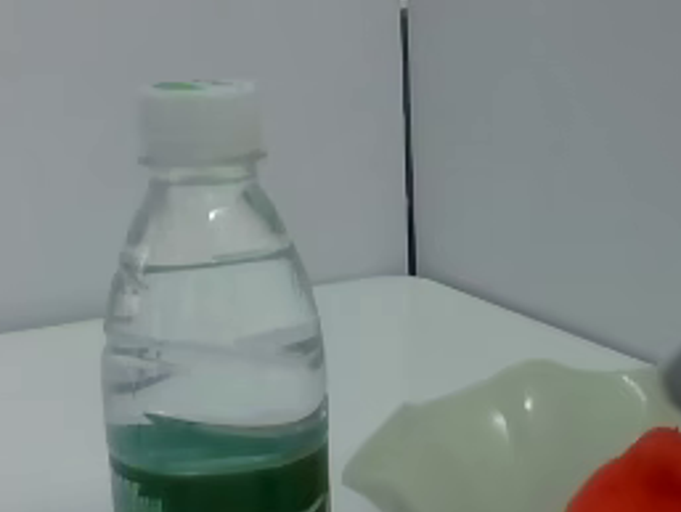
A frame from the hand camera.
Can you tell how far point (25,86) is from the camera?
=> It's roughly 33.4 in from the lens.
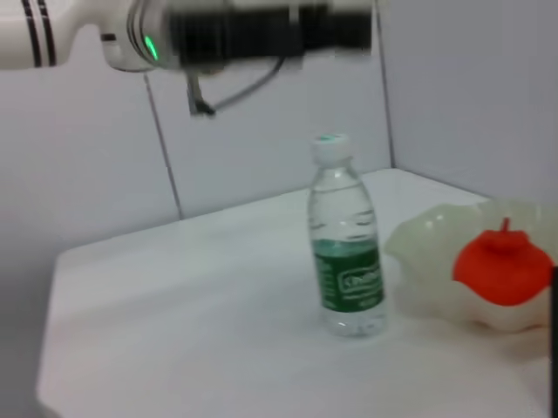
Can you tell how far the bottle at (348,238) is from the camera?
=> It's roughly 17.3 in from the lens.
